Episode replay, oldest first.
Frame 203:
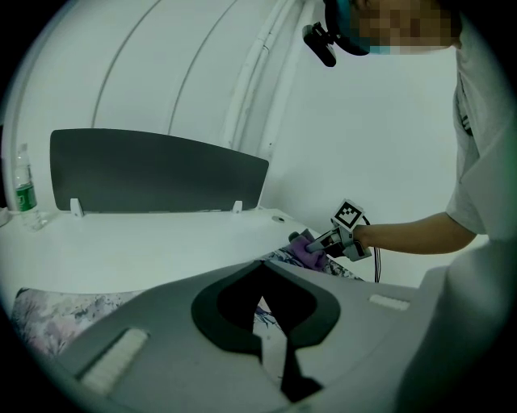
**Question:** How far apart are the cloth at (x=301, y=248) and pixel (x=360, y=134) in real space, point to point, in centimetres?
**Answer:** about 56.4 cm

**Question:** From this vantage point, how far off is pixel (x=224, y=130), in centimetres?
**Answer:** about 40.6 cm

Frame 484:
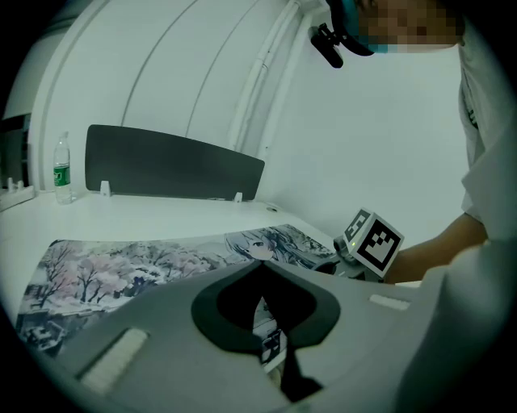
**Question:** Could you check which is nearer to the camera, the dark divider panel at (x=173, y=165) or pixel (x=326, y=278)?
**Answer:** pixel (x=326, y=278)

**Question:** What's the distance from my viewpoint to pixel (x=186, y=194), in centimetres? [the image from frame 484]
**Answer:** about 47.8 cm

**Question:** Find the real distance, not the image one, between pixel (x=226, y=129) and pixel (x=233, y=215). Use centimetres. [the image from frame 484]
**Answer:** about 46.2 cm

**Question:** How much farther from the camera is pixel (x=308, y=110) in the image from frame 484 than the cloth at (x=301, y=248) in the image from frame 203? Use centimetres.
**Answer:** 30.2 cm

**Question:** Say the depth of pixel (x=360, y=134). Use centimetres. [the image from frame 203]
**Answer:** about 41.8 cm

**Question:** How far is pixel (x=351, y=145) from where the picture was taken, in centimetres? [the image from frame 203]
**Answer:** about 45.2 cm

